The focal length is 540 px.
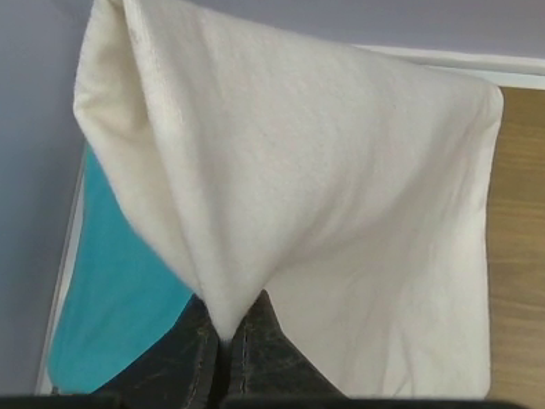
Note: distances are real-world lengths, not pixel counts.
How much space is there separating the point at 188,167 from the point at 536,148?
34.1 cm

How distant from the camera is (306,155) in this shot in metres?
0.149

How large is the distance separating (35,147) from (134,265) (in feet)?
0.412

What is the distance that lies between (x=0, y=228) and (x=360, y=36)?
30.3cm

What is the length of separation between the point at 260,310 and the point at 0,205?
1.086 ft

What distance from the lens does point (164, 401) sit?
0.070 meters

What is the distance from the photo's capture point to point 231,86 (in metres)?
0.136

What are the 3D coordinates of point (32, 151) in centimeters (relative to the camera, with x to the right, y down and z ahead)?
(-18.6, -4.1, 41.5)

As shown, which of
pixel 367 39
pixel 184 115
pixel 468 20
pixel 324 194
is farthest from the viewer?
pixel 367 39

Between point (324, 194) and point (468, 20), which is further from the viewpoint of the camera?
point (468, 20)

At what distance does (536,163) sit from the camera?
0.390 m

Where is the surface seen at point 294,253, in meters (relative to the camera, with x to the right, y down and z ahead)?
(0.006, 0.014, 0.153)

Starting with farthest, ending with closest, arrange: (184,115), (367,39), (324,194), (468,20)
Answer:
(367,39), (468,20), (324,194), (184,115)

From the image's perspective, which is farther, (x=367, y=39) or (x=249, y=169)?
(x=367, y=39)

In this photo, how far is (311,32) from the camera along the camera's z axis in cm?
42.1

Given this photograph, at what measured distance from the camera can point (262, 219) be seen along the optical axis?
13.9 cm

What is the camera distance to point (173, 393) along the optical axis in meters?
0.075

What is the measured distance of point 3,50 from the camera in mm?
372

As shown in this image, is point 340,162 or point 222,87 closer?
point 222,87

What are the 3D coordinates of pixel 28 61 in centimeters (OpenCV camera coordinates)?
(-18.1, -10.6, 40.0)

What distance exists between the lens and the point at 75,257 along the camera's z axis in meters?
0.399

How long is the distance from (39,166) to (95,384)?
0.177 meters

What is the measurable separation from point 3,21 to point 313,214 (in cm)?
31.9
